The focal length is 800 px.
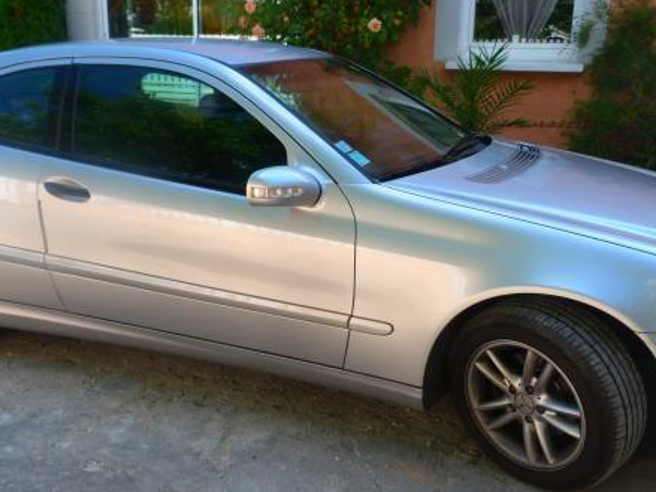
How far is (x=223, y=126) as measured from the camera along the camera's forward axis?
10.1 feet

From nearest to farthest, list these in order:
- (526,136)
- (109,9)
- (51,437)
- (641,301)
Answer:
(641,301)
(51,437)
(526,136)
(109,9)

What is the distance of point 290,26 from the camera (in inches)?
290

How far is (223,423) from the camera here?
10.5 feet

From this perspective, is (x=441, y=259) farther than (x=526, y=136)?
No

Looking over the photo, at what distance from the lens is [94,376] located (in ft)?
11.9

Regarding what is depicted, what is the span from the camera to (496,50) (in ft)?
24.6

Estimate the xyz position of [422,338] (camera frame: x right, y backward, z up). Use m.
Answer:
(0.32, -2.77, -0.32)

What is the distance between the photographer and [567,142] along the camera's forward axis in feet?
23.8

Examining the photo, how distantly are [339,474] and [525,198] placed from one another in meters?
1.19

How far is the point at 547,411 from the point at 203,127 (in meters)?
1.64

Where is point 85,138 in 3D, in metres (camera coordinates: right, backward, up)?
(-1.00, -3.30, 0.45)

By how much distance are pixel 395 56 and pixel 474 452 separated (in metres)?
5.49

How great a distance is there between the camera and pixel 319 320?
2.90 m

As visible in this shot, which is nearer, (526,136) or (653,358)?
(653,358)

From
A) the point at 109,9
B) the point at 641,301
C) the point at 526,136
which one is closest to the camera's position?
the point at 641,301

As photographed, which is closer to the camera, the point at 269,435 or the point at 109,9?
the point at 269,435

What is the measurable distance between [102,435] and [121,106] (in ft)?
4.35

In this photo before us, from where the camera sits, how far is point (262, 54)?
11.4 ft

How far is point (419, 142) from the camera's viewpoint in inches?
133

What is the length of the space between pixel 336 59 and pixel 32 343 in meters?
2.08

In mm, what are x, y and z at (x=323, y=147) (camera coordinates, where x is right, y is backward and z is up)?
(-17, -2924, 359)

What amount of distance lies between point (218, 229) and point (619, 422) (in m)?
1.53
